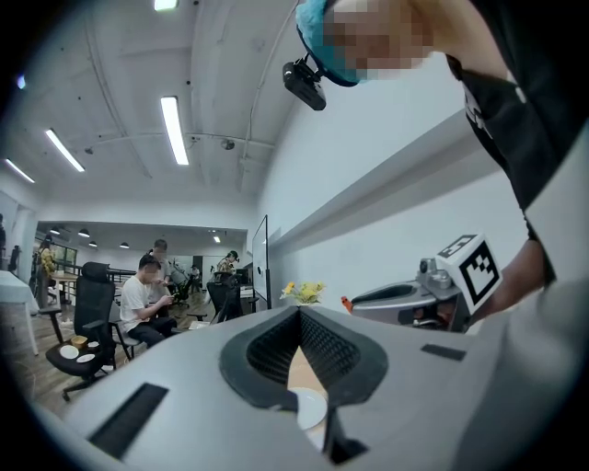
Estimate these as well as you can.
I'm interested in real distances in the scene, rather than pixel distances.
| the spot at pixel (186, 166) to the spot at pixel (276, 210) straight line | 2.60 m |
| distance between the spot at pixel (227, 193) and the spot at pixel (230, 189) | 0.14 m |
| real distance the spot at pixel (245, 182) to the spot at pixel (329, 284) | 2.83 m |
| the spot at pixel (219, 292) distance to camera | 1.54 m |
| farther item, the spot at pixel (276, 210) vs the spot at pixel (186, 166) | The spot at pixel (186, 166) |
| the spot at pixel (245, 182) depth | 2.88 m |
